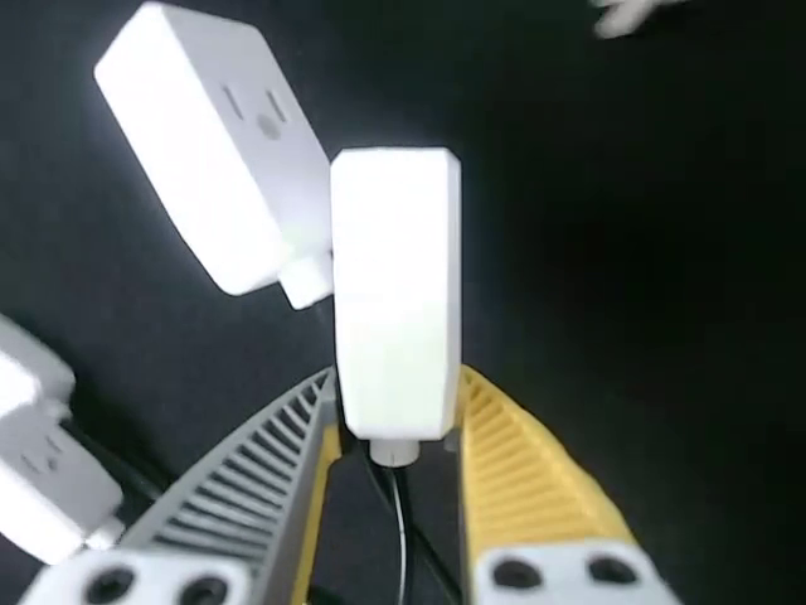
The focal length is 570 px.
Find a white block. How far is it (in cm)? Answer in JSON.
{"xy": [396, 202], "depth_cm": 9.5}
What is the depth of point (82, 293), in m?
0.216
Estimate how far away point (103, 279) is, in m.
0.213
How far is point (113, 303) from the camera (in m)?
0.211
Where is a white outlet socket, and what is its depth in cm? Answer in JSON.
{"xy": [59, 498], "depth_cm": 17.9}
